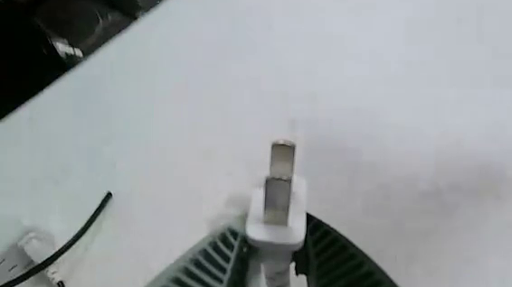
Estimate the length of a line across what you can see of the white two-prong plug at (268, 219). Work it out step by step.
Actual size ≈ 1.7 cm
Endpoints: (248, 219), (305, 221)
Size in the image = sqrt((305 - 248)^2 + (221 - 219)^2) = 57 px
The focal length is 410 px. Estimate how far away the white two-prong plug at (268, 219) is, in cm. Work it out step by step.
Depth = focal length * actual size / size in the image = 410 * 1.7 / 57 = 12.2 cm
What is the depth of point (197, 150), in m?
0.29
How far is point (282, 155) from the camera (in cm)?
11.1
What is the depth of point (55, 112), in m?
0.32
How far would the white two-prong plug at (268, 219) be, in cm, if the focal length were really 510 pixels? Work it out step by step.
Depth = focal length * actual size / size in the image = 510 * 1.7 / 57 = 15.2 cm
